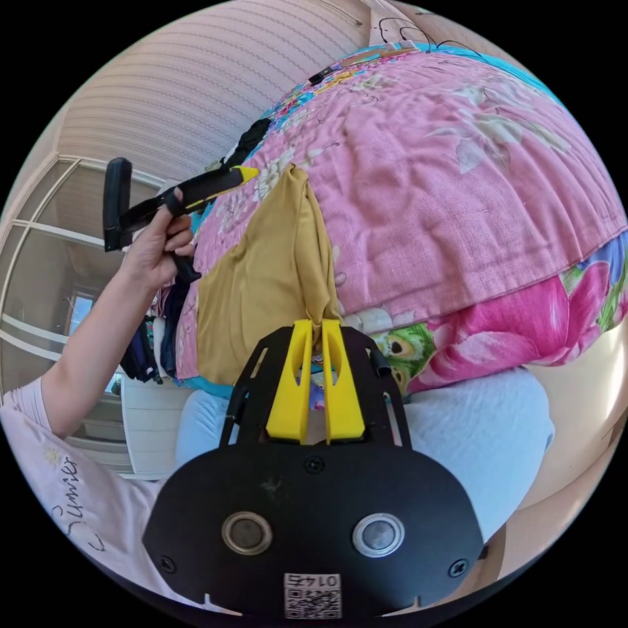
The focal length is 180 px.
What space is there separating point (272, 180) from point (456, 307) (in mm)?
473

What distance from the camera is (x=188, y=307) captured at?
0.602 metres

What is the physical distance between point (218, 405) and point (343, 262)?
59.6cm

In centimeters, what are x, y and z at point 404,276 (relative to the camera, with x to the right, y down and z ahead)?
(7.4, -3.7, 13.9)

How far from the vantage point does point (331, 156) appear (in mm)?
216

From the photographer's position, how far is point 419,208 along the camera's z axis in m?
0.124

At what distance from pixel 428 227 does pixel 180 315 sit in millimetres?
1013

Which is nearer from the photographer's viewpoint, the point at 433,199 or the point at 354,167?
the point at 433,199

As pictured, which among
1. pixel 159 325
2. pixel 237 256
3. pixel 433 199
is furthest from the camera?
pixel 159 325

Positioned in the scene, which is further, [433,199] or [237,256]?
[237,256]

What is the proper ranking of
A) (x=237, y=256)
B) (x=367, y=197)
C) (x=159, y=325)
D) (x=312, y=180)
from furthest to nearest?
(x=159, y=325), (x=237, y=256), (x=312, y=180), (x=367, y=197)

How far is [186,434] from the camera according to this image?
1.324ft

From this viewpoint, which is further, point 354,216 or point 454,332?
point 354,216

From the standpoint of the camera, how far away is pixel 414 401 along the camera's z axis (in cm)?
15.0

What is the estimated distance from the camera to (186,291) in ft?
2.479

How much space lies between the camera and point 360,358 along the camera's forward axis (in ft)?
0.287

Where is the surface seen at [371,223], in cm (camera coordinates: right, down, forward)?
(5.6, -9.7, 16.3)

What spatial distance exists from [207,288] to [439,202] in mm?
507

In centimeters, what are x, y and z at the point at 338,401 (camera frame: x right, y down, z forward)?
(0.9, 3.2, 6.8)

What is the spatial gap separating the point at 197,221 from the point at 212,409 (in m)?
1.385

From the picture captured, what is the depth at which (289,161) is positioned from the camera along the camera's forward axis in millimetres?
318

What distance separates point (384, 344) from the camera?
16.5cm

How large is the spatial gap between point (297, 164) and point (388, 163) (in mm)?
220
